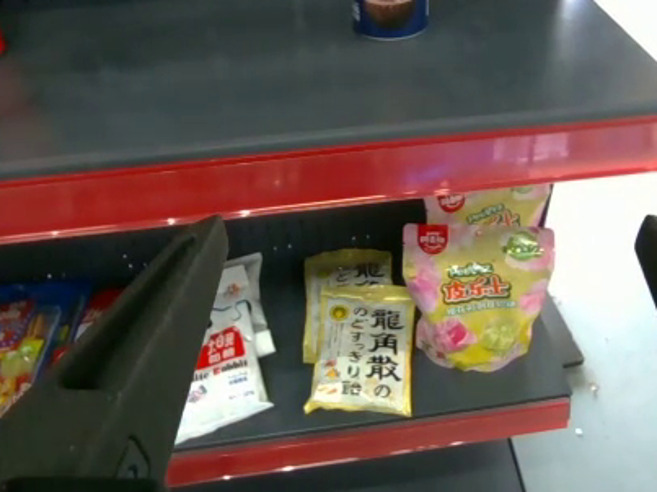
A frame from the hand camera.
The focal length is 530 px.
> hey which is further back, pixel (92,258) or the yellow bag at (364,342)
Pixel (92,258)
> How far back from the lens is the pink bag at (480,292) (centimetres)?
61.6 cm
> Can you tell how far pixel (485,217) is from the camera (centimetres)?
61.1 cm
